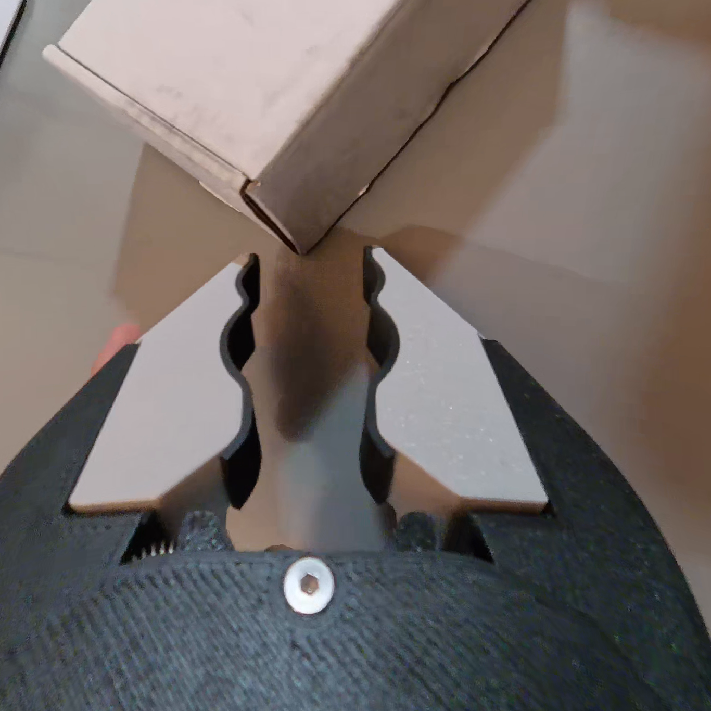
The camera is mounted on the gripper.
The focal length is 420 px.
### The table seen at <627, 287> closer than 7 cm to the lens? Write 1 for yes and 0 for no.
0

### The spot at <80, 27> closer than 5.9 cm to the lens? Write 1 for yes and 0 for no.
0

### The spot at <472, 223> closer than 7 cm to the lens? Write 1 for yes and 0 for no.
0

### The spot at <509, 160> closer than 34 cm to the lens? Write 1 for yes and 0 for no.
1

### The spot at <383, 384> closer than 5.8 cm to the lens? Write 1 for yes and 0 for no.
0

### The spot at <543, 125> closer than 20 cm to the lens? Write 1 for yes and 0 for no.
1

